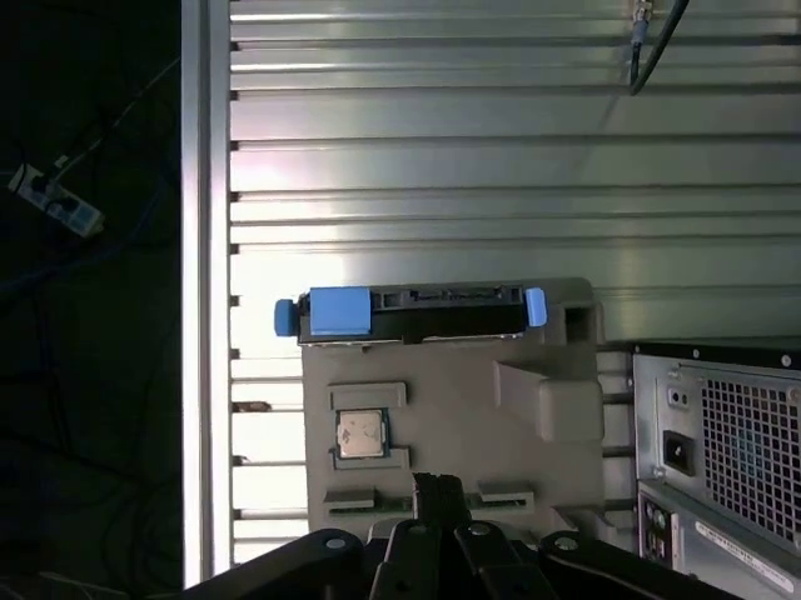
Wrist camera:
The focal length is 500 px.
Prompt: I'd like to know the width of the processor chip.
1: 3 cm
2: 6 cm
Response: 1

Prompt: Depth of the processor chip from the viewer?
1: 156 cm
2: 35 cm
3: 74 cm
Response: 2

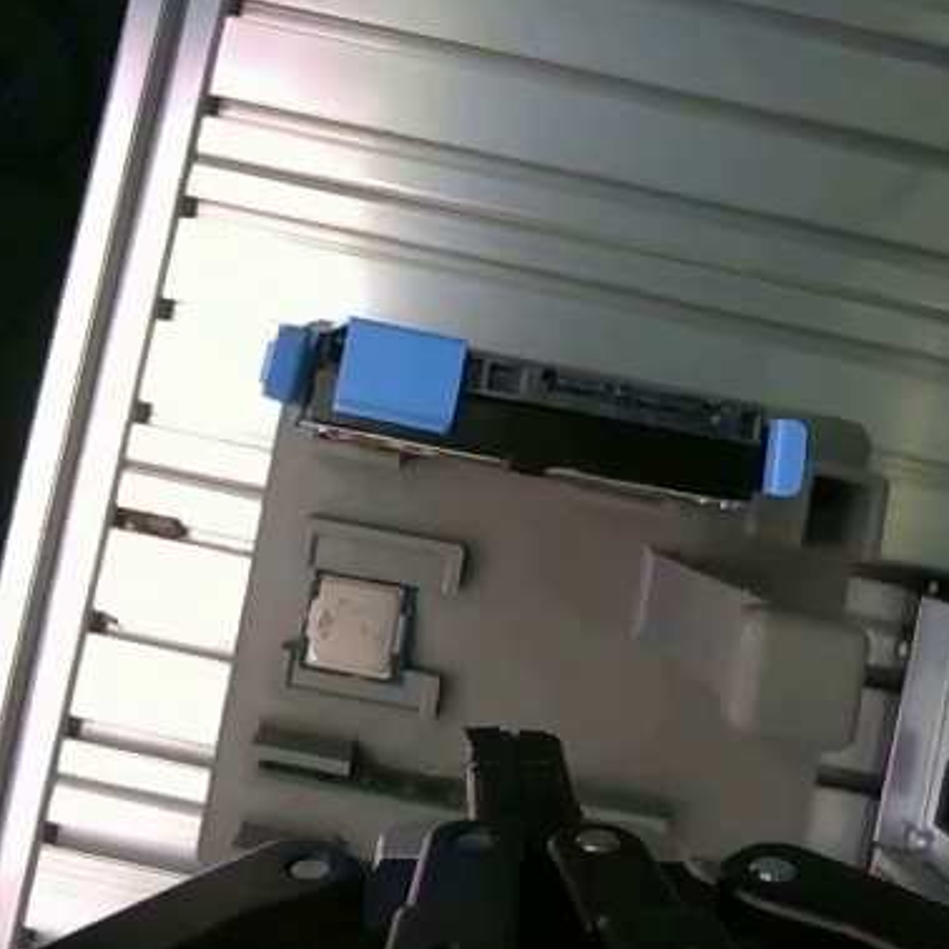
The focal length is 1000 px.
Prompt: Depth of the processor chip from the viewer?
1: 25 cm
2: 50 cm
3: 35 cm
4: 71 cm
Response: 3

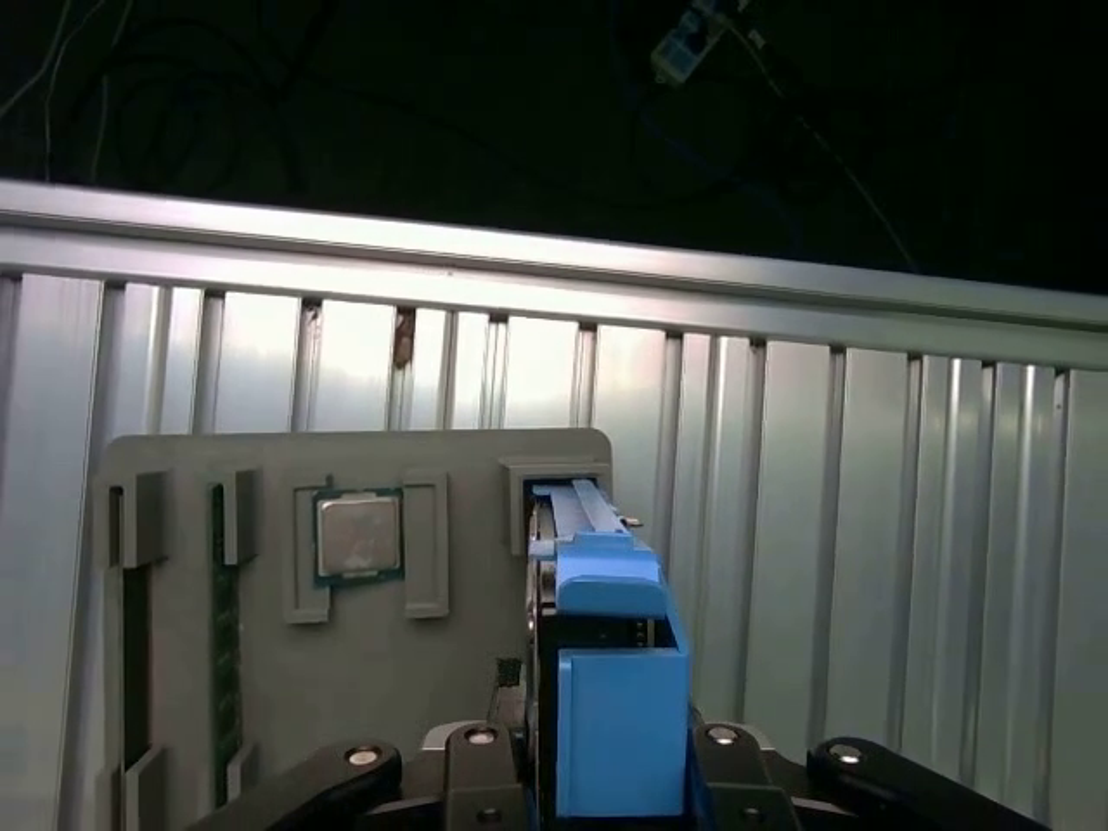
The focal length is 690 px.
Prompt: Depth of the square silver processor chip from the viewer?
1: 42 cm
2: 28 cm
3: 64 cm
Response: 2

